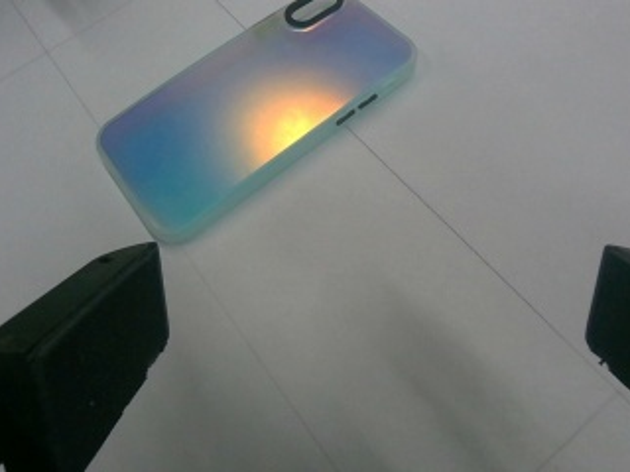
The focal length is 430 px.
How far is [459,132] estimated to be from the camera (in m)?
0.189

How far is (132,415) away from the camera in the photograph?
6.51 inches

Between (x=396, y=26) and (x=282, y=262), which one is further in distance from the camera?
(x=396, y=26)

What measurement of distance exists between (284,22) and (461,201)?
0.127 metres

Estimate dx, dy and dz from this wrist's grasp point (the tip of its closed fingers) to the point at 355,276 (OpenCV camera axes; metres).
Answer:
(0.002, 0.010, 0.061)

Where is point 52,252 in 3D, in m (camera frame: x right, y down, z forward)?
(-0.118, 0.008, 0.198)

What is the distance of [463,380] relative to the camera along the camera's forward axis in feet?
0.499

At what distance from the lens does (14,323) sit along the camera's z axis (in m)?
0.064

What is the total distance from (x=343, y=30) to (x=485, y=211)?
112 millimetres

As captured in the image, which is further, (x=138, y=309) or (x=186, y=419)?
(x=186, y=419)

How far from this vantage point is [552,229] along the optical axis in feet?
0.548

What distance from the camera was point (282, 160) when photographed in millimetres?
191

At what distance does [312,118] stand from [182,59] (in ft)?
0.294

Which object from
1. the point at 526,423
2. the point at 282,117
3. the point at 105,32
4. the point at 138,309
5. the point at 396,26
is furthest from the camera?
the point at 105,32

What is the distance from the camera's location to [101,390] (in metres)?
0.070

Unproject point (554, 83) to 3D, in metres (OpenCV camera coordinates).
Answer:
(0.111, -0.071, 0.192)

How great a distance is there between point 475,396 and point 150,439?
0.120 metres

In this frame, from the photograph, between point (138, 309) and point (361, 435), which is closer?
point (138, 309)

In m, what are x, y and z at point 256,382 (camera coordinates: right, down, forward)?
(-0.022, 0.055, 0.163)

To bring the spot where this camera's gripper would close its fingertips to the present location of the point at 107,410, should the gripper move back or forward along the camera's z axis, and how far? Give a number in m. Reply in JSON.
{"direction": "back", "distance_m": 0.040}

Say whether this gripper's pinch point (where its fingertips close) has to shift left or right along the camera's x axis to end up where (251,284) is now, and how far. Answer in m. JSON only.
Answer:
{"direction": "left", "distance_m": 0.040}

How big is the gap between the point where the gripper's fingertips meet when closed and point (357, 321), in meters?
0.060

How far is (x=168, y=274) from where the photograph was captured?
0.185 metres

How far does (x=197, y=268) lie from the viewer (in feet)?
0.603

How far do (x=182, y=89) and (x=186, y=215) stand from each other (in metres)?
0.068

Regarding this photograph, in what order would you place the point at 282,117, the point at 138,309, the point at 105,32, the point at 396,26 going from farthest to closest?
the point at 105,32 > the point at 396,26 > the point at 282,117 > the point at 138,309

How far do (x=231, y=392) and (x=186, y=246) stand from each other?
2.55 inches
